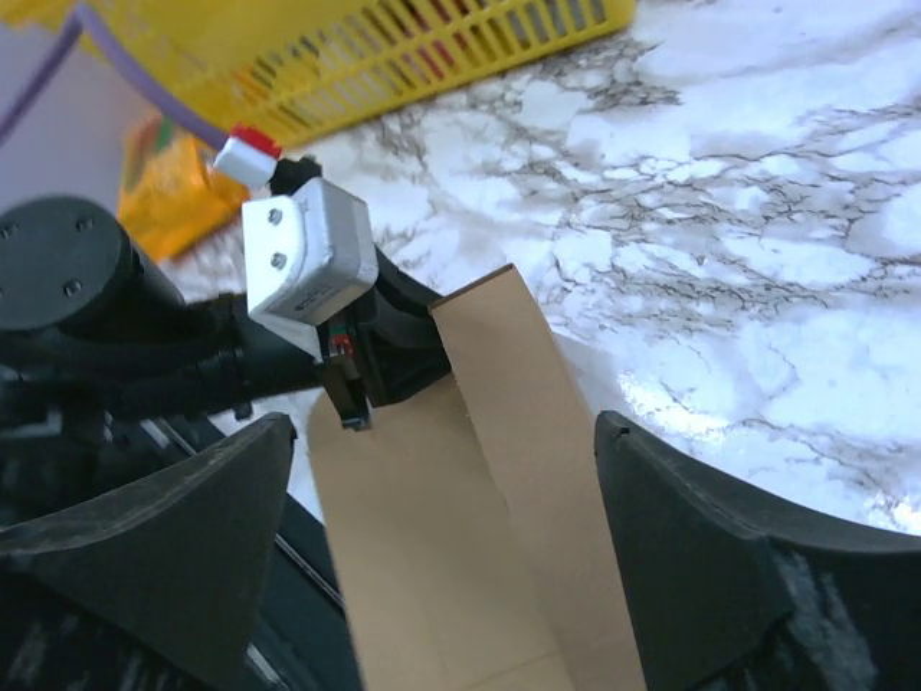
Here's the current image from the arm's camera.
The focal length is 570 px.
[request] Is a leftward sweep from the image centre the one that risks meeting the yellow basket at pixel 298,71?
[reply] yes
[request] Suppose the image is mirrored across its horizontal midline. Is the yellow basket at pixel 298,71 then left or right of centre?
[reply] left
